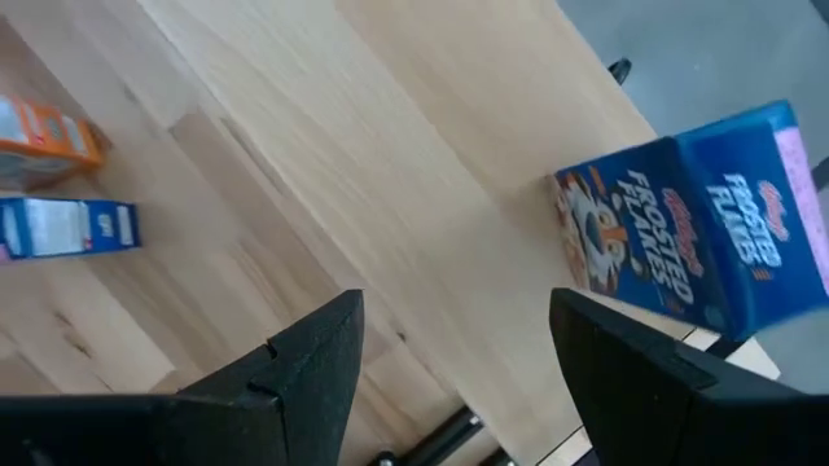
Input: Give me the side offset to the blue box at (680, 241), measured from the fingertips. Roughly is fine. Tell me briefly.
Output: Close to 8 cm to the right.
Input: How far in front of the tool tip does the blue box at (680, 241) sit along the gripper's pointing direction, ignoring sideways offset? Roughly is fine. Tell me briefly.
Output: 5 cm from the fingertips.
